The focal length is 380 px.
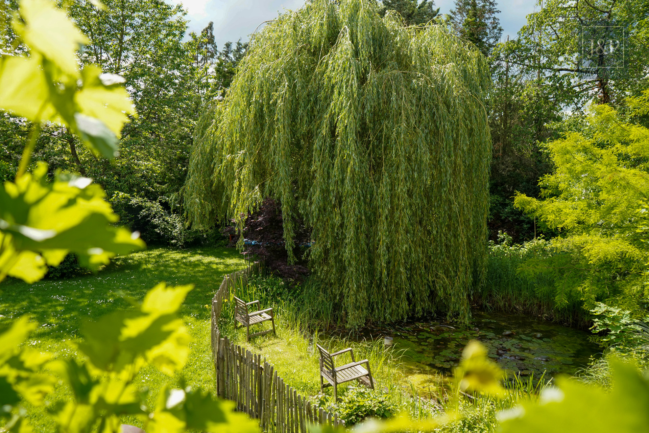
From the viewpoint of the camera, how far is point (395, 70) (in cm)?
638

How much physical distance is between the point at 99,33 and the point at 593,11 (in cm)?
1620

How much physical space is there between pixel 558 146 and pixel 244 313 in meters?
7.17

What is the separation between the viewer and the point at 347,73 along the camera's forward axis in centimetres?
591

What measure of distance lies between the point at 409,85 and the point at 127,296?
6.56 m

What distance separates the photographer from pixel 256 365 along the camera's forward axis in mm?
4090

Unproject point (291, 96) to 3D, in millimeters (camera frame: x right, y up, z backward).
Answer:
(-579, 2133, -6707)

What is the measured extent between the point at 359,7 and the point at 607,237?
240 inches

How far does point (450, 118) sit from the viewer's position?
6.26 m

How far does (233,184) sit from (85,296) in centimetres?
430

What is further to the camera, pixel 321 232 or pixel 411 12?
pixel 411 12

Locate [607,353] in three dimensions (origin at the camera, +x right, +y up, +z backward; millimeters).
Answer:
(4215, -2043, -5633)

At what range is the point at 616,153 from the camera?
7.33m

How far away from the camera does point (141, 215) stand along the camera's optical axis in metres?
13.8

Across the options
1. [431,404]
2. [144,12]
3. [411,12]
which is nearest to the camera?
[431,404]

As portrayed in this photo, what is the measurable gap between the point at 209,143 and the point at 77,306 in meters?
4.29

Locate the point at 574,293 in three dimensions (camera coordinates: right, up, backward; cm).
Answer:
(468, -144, -706)

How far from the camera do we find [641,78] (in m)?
11.8

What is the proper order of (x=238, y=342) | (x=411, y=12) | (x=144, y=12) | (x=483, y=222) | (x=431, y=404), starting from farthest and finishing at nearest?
(x=411, y=12)
(x=144, y=12)
(x=483, y=222)
(x=238, y=342)
(x=431, y=404)

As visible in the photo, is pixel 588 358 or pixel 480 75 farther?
pixel 480 75

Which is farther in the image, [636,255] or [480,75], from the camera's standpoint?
[480,75]

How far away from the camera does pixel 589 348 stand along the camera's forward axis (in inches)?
257

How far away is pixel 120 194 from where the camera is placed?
988cm
